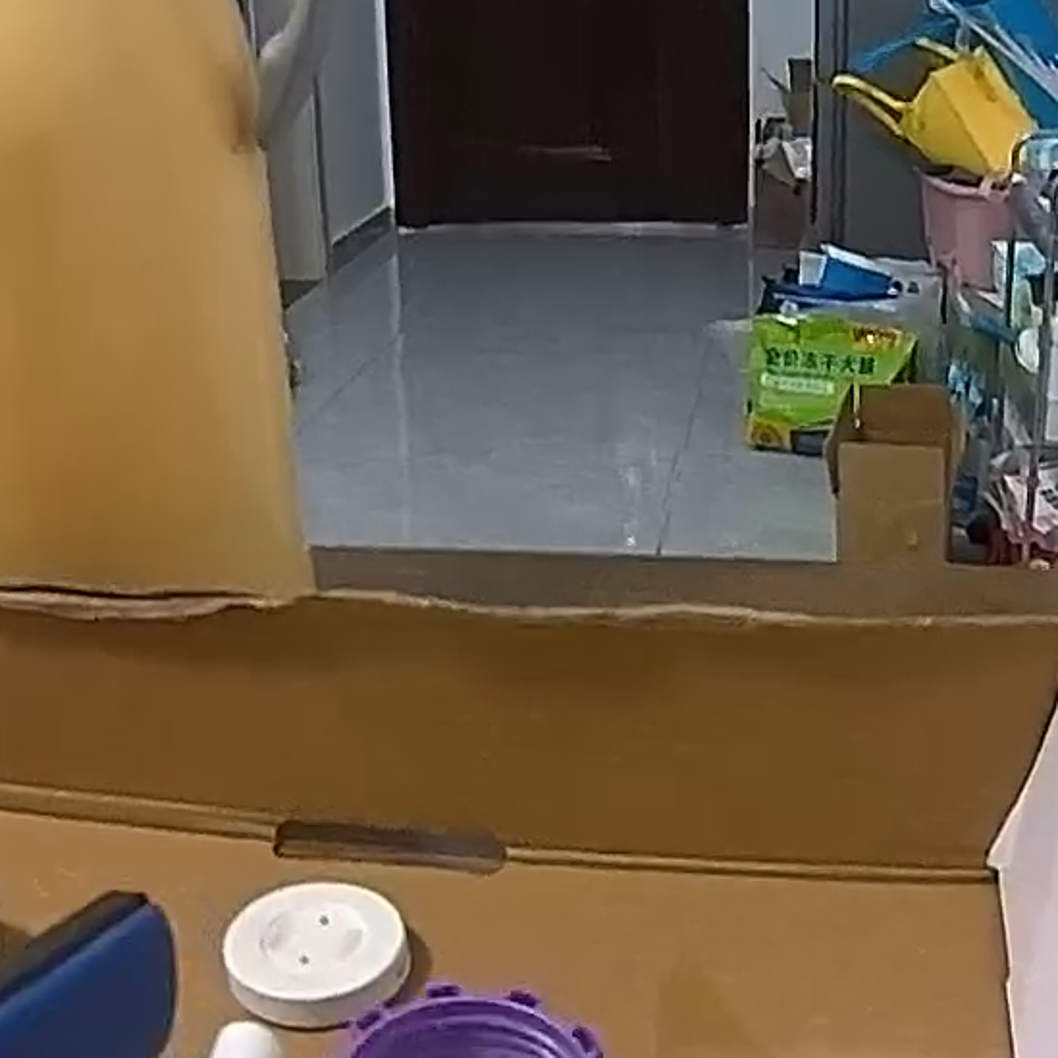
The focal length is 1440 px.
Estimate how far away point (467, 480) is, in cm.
268.5
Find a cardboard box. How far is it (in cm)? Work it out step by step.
Location: (893, 453)
Edge pixels: (829, 473), (954, 473)
Span in pixels = 954 - 829 = 125 px
Actual span ≈ 18.1 cm
Distance from the camera = focal length · actual span / span in pixels = 1440 · 18.1 / 125 = 208.5 cm
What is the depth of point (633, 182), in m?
4.430
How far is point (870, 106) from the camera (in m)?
2.559
